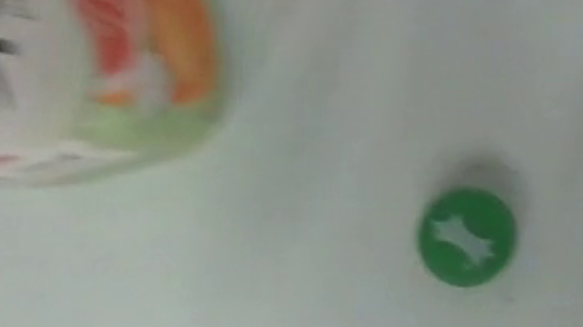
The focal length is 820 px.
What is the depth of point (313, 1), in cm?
26.1
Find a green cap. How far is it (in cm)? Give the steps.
Location: (470, 231)
Edge pixels: (432, 272), (503, 201)
Size in pixels = sqrt((503 - 432)**2 + (272 - 201)**2) = 100 px
True size ~ 3.1 cm
Distance = focal length * true size / size in pixels = 820 * 3.1 / 100 = 25.4 cm
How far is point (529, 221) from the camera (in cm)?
25.4
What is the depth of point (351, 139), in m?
0.26
